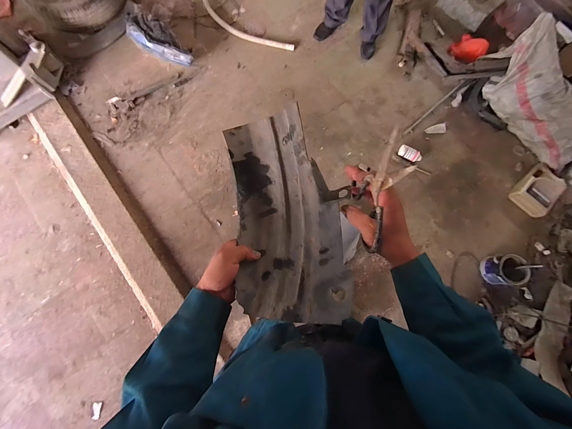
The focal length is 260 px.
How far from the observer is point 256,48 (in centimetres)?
183.7

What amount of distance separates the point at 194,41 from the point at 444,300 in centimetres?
217.7

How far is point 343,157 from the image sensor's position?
1761 mm

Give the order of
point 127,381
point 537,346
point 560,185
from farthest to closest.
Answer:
point 560,185 → point 537,346 → point 127,381

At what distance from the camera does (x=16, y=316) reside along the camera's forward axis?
1.45m

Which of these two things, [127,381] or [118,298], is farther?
[118,298]

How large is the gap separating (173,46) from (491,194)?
217.1 centimetres

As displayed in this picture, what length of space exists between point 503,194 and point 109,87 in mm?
2583

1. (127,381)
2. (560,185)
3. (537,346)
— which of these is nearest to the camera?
(127,381)

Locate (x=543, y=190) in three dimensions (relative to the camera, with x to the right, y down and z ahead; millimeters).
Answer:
(1479, -136, 1508)

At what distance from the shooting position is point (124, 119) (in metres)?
1.72

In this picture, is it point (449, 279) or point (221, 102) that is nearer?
point (449, 279)

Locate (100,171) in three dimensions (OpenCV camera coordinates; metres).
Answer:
(-1.135, -0.266, 1.607)

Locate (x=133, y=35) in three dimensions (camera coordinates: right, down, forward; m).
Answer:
(-0.939, -1.105, 1.619)

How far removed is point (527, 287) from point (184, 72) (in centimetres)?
246.5

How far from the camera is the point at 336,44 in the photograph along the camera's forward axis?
182.7 centimetres

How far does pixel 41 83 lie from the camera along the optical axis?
156.8 cm

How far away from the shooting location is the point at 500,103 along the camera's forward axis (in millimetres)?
1678

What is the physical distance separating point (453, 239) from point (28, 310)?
2449 mm

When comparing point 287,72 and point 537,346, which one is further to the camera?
point 287,72

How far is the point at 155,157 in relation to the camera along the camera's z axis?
1.70m

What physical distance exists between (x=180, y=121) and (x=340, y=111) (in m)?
1.08

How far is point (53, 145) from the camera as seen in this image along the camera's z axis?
1.62 meters
